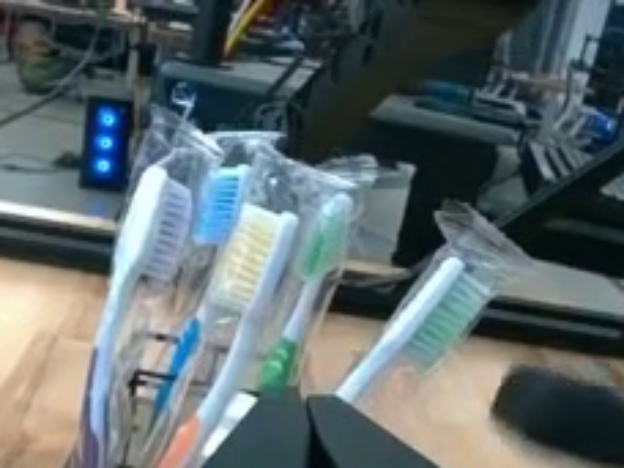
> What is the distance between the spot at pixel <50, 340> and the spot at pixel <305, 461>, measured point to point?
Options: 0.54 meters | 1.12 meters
0.54 meters
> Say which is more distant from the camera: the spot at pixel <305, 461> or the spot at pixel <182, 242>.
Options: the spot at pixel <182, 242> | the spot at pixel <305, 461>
the spot at pixel <182, 242>
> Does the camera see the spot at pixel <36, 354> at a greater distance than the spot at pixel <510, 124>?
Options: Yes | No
No
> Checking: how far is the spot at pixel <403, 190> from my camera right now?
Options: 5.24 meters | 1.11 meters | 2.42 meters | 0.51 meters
1.11 meters
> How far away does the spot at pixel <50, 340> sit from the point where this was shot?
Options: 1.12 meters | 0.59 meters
0.59 meters
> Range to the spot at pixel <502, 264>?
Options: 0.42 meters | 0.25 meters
0.25 meters
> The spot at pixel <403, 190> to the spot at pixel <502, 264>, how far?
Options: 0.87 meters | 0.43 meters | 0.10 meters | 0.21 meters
0.87 meters
